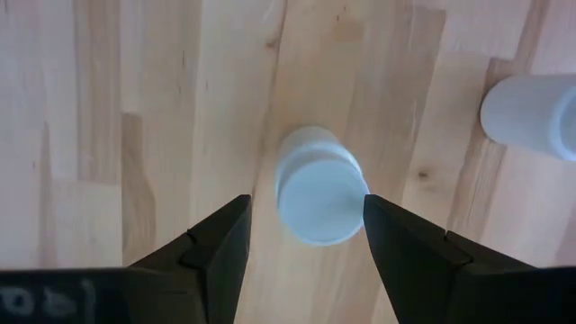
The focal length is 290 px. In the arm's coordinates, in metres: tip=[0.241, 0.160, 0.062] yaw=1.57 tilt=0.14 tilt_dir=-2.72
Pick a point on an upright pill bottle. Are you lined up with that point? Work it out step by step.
Upright pill bottle: pixel (317, 185)
Where the gripper would land: (314, 212)
Error right in the picture ≈ 0.001 m
Error up in the picture ≈ 0.011 m
Picture right, in the arm's axes = (cos(yaw), sin(yaw)) = (cos(1.57), sin(1.57)) = (0.001, 1.000)
Picture up, in the arm's axes = (-sin(yaw), cos(yaw)) = (-1.000, 0.001)
Move = error right × picture right + error up × picture up = 0.001 × (0.001, 1.000) + 0.011 × (-1.000, 0.001) = (-0.011, 0.001) m
New position = tip + move = (0.241, 0.160) + (-0.011, 0.001) = (0.230, 0.161) m
Distance to move = √((-0.011)² + 0.001²) = 0.011 m
Lined up (within 0.02 m)? 0.011 < 0.02, so yes
